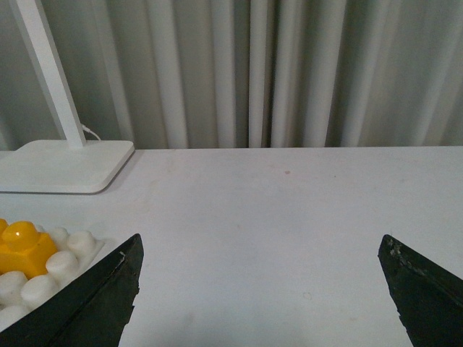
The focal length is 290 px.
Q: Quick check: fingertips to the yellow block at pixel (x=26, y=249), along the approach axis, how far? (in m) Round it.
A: Around 0.13m.
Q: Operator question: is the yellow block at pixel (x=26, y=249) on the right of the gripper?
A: No.
